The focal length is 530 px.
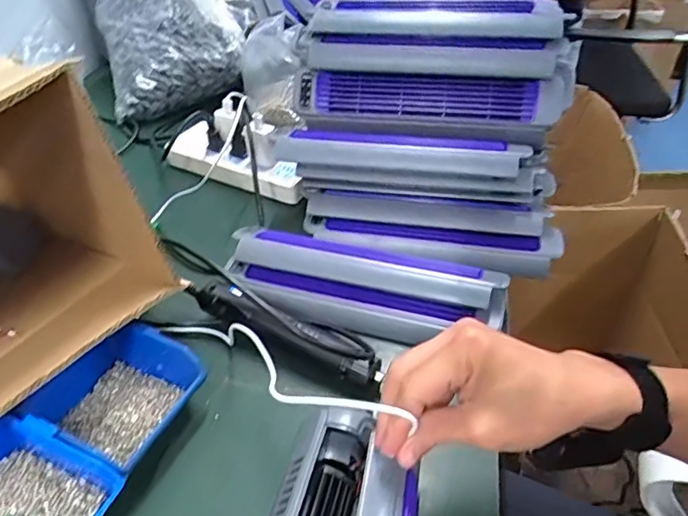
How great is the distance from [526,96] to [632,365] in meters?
0.347

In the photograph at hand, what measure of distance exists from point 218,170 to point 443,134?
0.321m

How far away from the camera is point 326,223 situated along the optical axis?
651 millimetres

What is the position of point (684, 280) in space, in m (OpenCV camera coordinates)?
(0.768, 0.050, 1.204)

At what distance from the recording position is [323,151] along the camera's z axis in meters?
0.626

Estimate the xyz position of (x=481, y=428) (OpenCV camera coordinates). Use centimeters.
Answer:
(8.3, 10.3, 32.3)

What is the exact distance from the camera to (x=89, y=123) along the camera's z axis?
41.4cm

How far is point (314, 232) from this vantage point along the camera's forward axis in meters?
0.649

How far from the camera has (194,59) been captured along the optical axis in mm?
874

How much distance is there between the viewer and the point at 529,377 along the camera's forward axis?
0.320m

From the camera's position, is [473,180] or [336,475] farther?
[473,180]

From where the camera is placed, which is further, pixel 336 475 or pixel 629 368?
pixel 336 475

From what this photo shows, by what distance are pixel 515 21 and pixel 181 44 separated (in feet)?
1.773

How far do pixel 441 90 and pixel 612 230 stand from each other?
69.6 cm

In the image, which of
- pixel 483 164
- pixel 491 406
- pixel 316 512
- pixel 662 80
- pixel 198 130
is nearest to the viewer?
pixel 491 406

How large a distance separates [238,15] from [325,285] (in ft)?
2.310

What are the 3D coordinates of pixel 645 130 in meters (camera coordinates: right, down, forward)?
(0.941, -0.399, 1.668)

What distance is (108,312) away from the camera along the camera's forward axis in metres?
0.496

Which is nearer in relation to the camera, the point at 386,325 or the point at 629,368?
the point at 629,368

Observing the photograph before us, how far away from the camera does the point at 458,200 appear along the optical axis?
63.4 centimetres

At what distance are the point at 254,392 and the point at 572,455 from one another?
0.283 metres

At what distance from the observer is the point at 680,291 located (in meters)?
1.226

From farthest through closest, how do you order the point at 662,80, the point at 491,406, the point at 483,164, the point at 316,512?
the point at 662,80 → the point at 483,164 → the point at 316,512 → the point at 491,406
